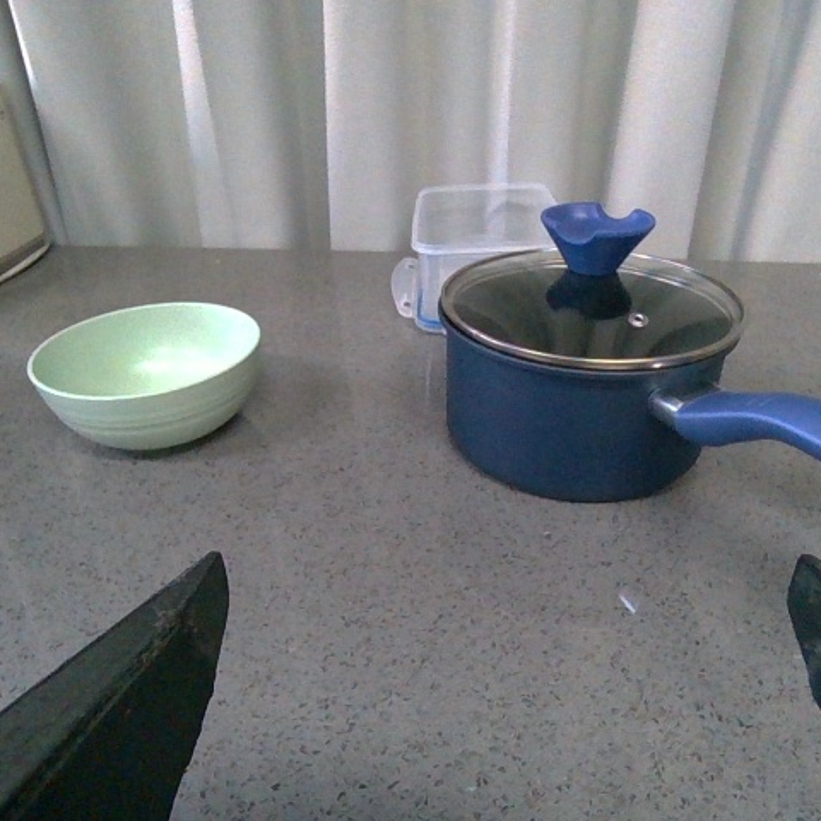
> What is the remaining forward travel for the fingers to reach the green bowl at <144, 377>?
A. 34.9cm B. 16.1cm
A
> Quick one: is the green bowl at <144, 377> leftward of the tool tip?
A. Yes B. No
A
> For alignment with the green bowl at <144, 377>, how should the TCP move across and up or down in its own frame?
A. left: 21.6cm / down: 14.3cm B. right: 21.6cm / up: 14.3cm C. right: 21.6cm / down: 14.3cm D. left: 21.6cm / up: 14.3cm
A
